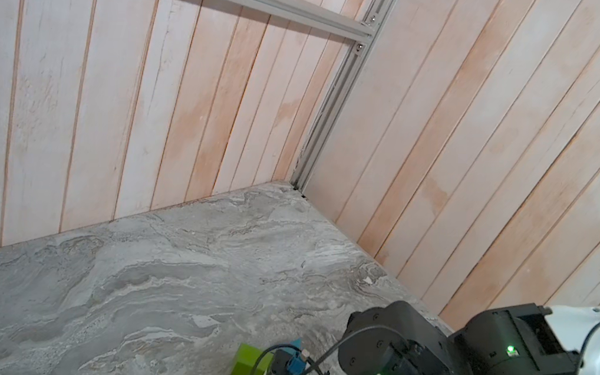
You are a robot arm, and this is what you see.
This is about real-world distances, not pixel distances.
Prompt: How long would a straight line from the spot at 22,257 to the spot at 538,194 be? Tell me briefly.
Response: Best guess: 83.2 centimetres.

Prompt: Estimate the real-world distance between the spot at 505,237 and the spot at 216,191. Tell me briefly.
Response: ~58.5 centimetres

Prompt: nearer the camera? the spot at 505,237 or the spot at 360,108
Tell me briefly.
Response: The spot at 505,237, by the look of it.

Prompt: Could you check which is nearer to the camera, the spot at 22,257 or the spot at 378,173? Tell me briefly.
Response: The spot at 22,257.

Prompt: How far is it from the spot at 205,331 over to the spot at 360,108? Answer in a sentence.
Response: That's roughly 57.1 centimetres.

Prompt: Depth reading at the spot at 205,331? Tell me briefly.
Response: 54.0 centimetres.

